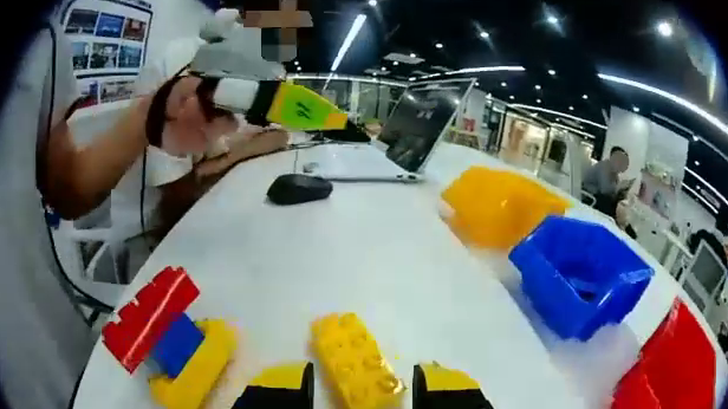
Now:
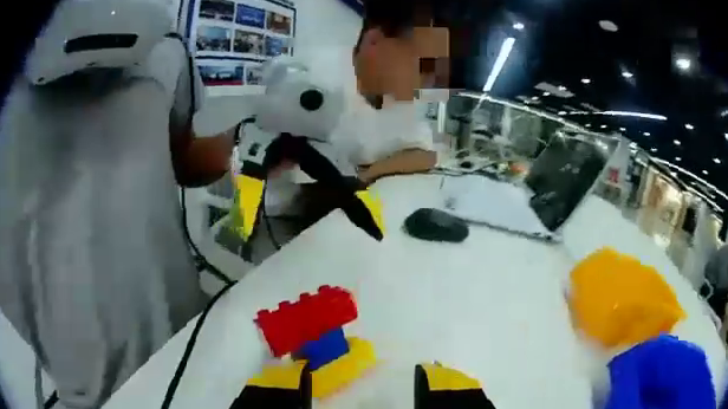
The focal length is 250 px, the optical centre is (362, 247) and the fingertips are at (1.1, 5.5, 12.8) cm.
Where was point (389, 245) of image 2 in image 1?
[256, 218]
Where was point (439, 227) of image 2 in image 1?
[300, 188]
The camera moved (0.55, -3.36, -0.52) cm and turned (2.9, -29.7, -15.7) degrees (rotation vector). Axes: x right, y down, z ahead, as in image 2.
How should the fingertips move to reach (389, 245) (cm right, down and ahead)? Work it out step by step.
Same point in image 1: (256, 218)
Lens distortion: too large to triangulate
Estimated depth ≈ 33.8 cm
Right of the camera = (x - centre x) × depth / focal length = (389 - 362) × 33.8 / 250 = 3.7 cm
Down from the camera = (y - centre y) × depth / focal length = (245 - 247) × 33.8 / 250 = -0.3 cm
From the fingertips = (right, down, depth) - fingertips = (3.7, -0.3, 33.8) - (1.1, 5.5, 12.8) = (2.6, -5.8, 21.0) cm
Between the fingers? no
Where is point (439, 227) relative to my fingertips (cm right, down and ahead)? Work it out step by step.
Same point in image 1: (300, 188)
Lens distortion: too large to triangulate
Estimated depth ≈ 34.8 cm
Right of the camera ≈ 11.0 cm
Down from the camera ≈ -2.8 cm
From the fingertips = (right, down, depth) - fingertips = (11.0, -2.8, 34.8) - (1.1, 5.5, 12.8) = (9.9, -8.3, 22.0) cm
Between the fingers? no
